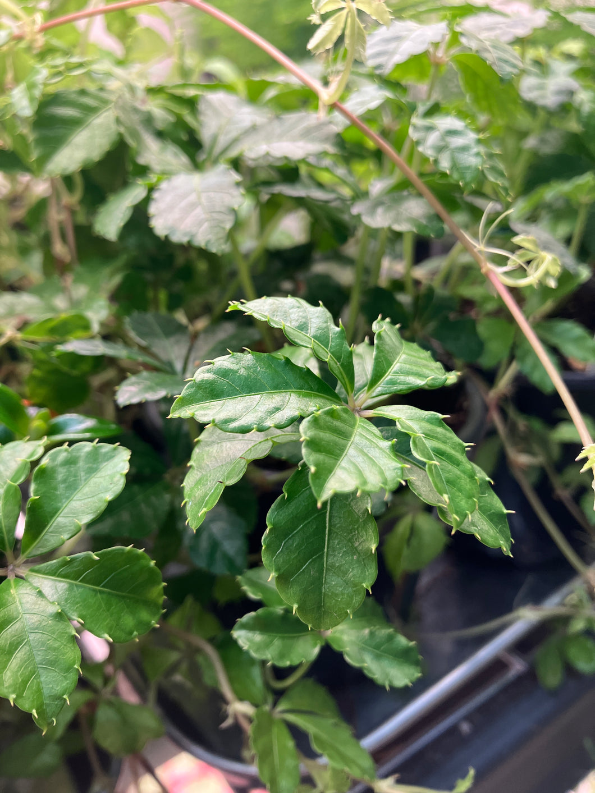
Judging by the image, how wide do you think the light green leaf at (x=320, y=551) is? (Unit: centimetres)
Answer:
3.1
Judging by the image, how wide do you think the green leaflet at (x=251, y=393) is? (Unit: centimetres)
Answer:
2.1
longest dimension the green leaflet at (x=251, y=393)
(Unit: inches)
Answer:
1.7
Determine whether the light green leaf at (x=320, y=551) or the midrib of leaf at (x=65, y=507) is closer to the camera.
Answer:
light green leaf
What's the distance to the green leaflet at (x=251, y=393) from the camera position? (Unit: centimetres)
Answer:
17.2
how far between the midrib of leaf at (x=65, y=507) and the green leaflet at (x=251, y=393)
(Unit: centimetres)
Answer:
7.4
